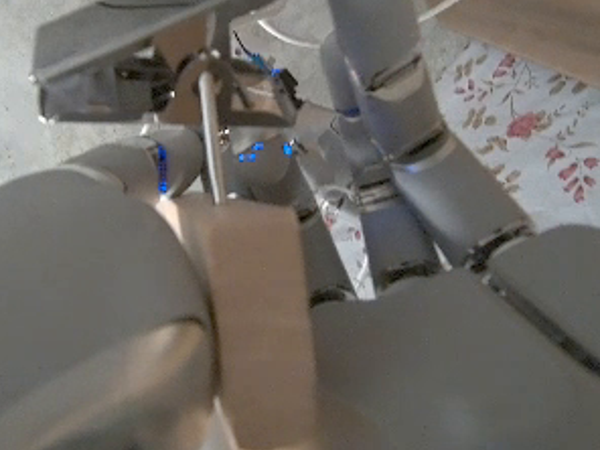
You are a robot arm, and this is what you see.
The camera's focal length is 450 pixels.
**depth of point (542, 100)
Tell me briefly.**
Roughly 81.3cm.

**checking depth order, point (25, 57) or point (317, 61) nearer the camera? Answer in a sentence.**
It looks like point (25, 57) is nearer.

**How far does point (481, 112) lie from the point of view of this shot? Tell me briefly.**
Maybe 88.7cm.

**Estimate the distance from the camera to point (598, 37). Answer in a sentence.**
It's 61.5cm away.

**What's the distance to point (451, 98) from the camera position? Tell me briefly.**
Roughly 96.1cm from the viewpoint.

**What depth does the camera see point (590, 17) at? Tell me briefly.**
Roughly 59.2cm.

**I need the actual distance from point (25, 57) to point (481, 112), not the on-screen one. Answer in a sentence.**
I get 88.7cm.

